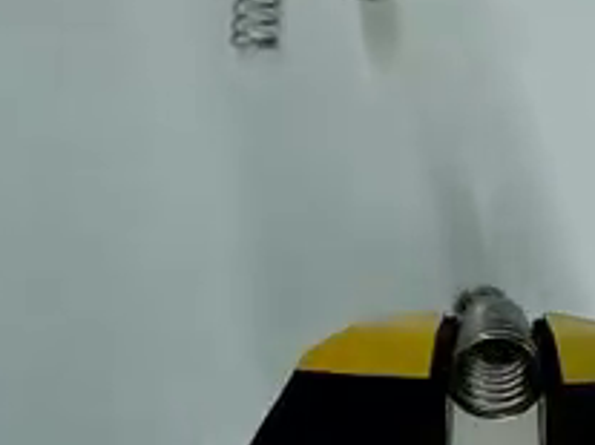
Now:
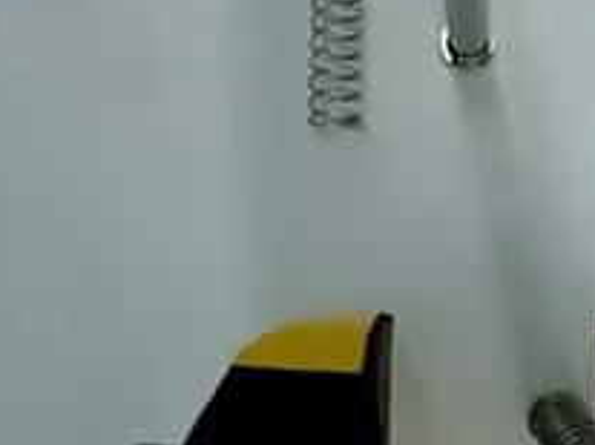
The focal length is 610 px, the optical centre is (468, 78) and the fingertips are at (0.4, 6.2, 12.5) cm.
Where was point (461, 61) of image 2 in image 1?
out of view
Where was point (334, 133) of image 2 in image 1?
[253, 53]
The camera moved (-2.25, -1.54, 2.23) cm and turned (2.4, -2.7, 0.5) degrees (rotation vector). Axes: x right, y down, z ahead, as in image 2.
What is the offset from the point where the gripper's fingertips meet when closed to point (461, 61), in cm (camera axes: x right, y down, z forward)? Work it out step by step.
In image 1: out of view, so can't triangulate
Estimated depth ≈ 17.9 cm
Right of the camera = (x - centre x) × depth / focal length = (461 - 468) × 17.9 / 610 = -0.2 cm
Down from the camera = (y - centre y) × depth / focal length = (61 - 78) × 17.9 / 610 = -0.5 cm
Offset = (right, down, depth) - fingertips = (-0.2, -0.5, 17.9) - (0.4, 6.2, 12.5) = (-0.6, -6.7, 5.4) cm
Between the fingers? no
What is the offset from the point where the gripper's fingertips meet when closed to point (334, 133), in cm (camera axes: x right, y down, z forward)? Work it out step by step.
In image 1: (253, 53)
Lens distortion: small
Without the rotation = (253, 53) rotated by (-2.4, 2.7, -0.5) degrees = (285, 80)
Disparity in y = 80 - 133 = -53 px
Pixels from centre = 80 - 78 = 2 px
Depth = (focal length × move down - pixels from centre × move ahead) / disparity = (610 × (-1.54) - 2 × 2.23) / (-53) = (-939.4 - 4.46) / (-53) = -943.86 / (-53) = 17.8 cm
Right of the camera = (x - centre x) × depth / focal length = (334 - 468) × 17.8 / 610 = -3.9 cm
Down from the camera = (y - centre y) × depth / focal length = (133 - 78) × 17.8 / 610 = 1.6 cm
Offset = (right, down, depth) - fingertips = (-3.9, 1.6, 17.8) - (0.4, 6.2, 12.5) = (-4.3, -4.6, 5.3) cm
Between the fingers? no
